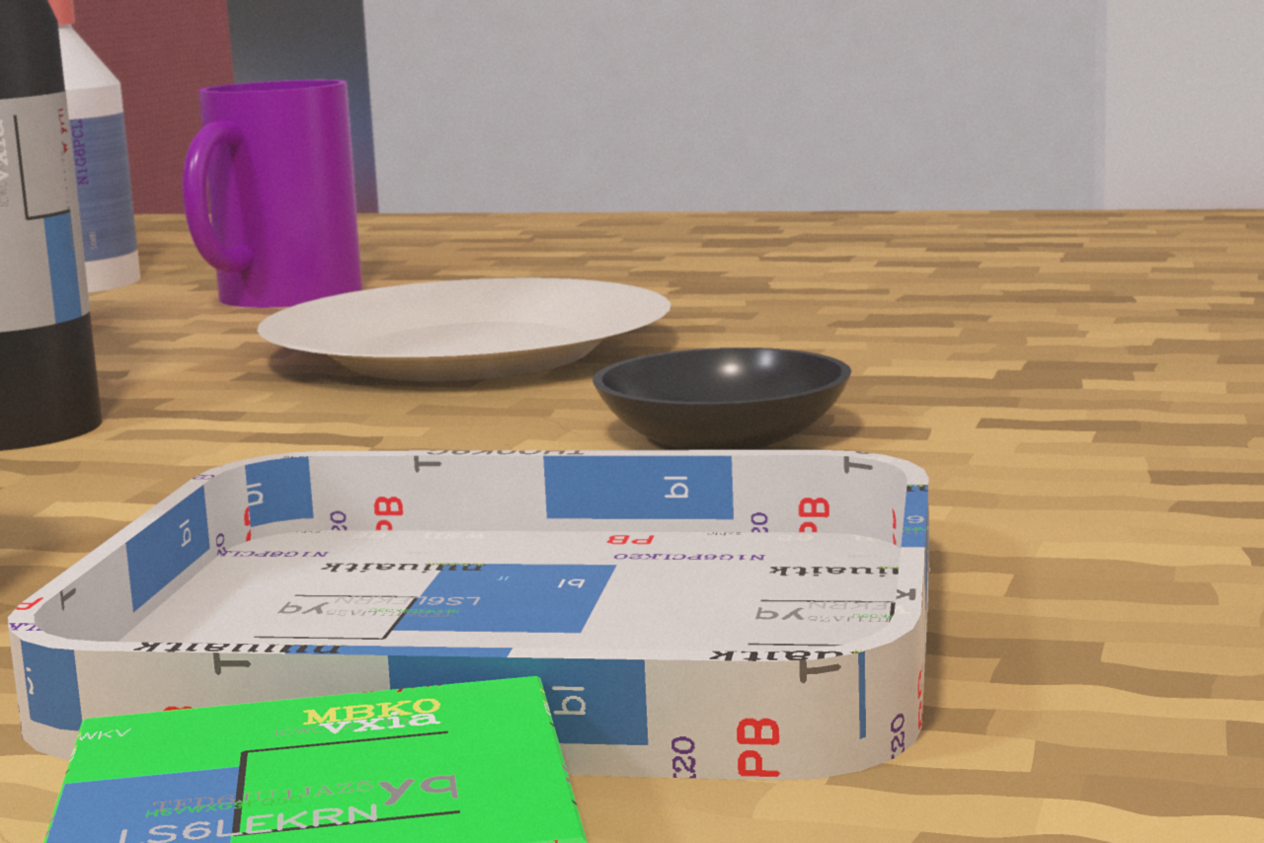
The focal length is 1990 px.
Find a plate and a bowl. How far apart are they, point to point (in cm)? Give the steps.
Plate: at (464, 326), depth: about 81.8 cm
Bowl: at (722, 384), depth: about 66.4 cm
Gap across the image: about 10.3 cm
Depth gap = 81.8 - 66.4 = 15.4 cm
Distance = sqrt(gap across the image^2 + depth gap^2) = sqrt(10.3^2 + 15.4^2) = 18.5 cm
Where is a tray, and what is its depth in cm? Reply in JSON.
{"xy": [519, 586], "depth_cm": 48.9}
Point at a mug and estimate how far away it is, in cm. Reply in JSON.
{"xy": [275, 191], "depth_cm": 89.1}
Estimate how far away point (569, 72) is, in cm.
191.3
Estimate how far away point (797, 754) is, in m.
0.378
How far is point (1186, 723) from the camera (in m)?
0.397
